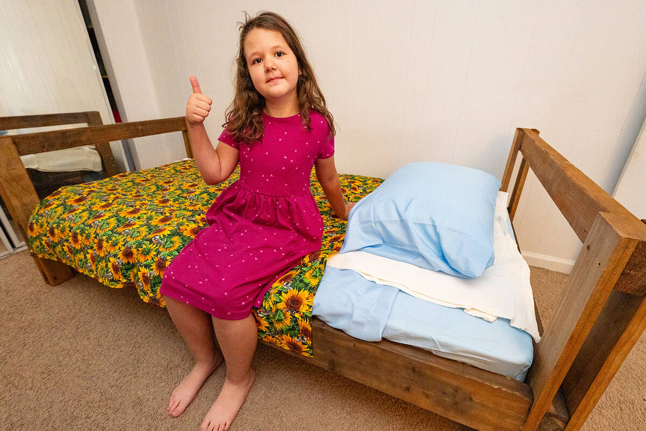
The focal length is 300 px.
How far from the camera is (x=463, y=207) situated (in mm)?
856

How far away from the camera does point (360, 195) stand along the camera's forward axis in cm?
137

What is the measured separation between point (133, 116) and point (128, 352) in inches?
67.8

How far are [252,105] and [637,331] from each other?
37.1 inches

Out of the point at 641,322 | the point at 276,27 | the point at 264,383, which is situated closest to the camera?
the point at 641,322

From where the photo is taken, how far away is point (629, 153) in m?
1.23

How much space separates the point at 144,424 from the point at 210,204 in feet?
2.59

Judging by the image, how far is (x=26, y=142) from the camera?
1247mm

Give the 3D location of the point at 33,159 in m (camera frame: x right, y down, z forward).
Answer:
(-1.84, -0.36, 1.88)

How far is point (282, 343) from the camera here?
0.81 meters

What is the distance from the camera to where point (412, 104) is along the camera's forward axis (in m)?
1.50

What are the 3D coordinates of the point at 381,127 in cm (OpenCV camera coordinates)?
(32, -48, 161)

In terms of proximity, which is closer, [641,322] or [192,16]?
[641,322]

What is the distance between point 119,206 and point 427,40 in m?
1.55

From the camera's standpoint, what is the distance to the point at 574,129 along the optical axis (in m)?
1.29

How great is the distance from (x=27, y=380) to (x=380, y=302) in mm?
1210

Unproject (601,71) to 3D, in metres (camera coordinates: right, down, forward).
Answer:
(1.11, -0.57, 1.18)

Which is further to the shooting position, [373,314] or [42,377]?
[42,377]

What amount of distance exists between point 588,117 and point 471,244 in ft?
3.36

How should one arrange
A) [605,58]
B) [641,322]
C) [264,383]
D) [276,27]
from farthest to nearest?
[605,58], [264,383], [276,27], [641,322]

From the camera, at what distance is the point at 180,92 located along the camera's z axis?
2.11 meters

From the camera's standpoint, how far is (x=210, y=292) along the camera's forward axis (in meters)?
0.74
